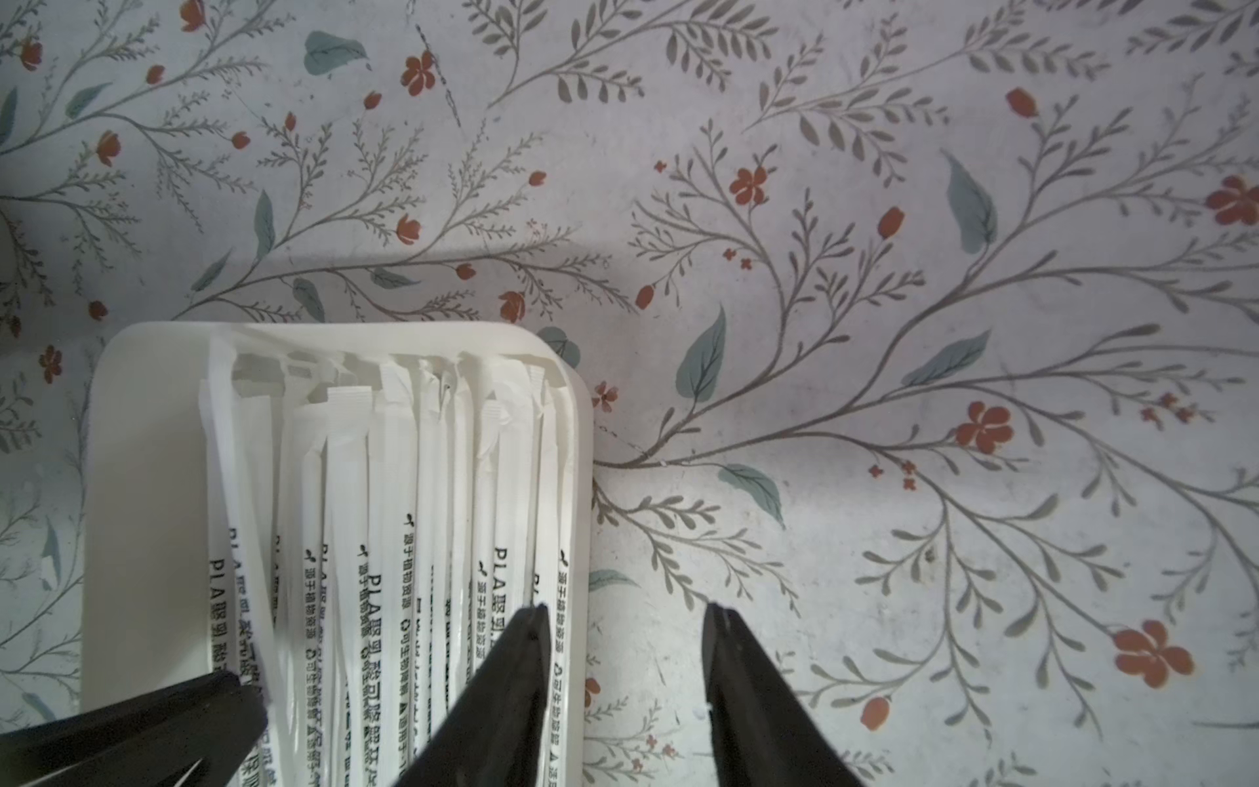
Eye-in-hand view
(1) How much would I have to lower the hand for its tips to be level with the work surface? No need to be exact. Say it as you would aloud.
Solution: Sixty-eight millimetres
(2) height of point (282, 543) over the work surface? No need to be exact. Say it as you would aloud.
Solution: Twenty-nine millimetres
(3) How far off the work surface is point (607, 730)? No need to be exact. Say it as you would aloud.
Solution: Zero millimetres
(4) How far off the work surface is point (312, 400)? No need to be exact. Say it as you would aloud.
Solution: Twenty-four millimetres
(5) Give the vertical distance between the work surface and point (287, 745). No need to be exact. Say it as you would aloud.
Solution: Thirty-three millimetres
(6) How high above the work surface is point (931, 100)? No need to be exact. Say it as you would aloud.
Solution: Zero millimetres
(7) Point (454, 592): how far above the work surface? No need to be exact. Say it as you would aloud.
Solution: Sixteen millimetres
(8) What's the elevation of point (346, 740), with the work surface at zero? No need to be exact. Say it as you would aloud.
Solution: Twenty-three millimetres
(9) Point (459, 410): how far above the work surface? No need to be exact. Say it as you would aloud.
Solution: Eighteen millimetres
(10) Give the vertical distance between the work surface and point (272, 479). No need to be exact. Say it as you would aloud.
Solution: Thirty-one millimetres
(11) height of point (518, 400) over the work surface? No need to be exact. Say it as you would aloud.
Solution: Sixteen millimetres
